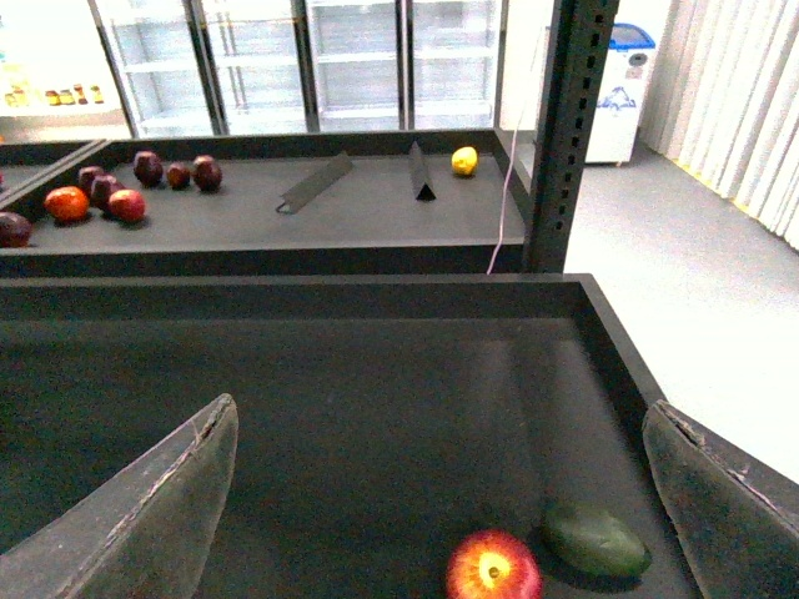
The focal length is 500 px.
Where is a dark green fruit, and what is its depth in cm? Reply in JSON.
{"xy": [597, 538], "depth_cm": 44.8}
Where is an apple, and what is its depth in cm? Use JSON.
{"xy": [493, 568], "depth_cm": 40.7}
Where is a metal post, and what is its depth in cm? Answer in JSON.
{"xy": [568, 136], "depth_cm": 67.8}
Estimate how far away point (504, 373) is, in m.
0.703
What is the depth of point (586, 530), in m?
0.453
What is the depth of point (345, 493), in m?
0.547
